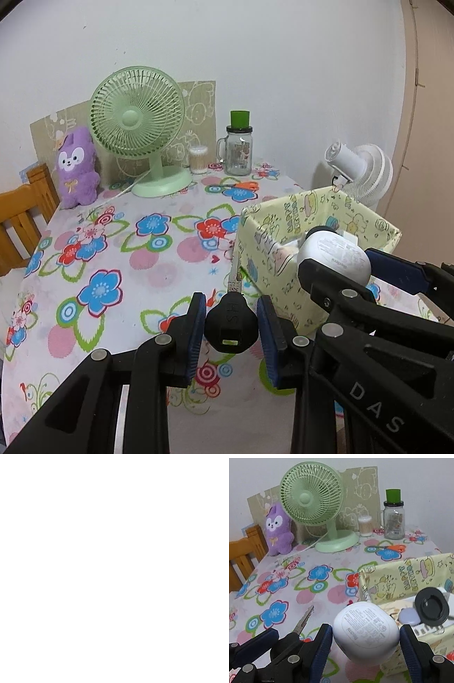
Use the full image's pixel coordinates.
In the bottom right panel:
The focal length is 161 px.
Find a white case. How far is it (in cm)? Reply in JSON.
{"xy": [366, 635], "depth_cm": 10.9}
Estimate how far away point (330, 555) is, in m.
0.53
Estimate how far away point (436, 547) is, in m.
0.51
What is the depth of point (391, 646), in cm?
10.7
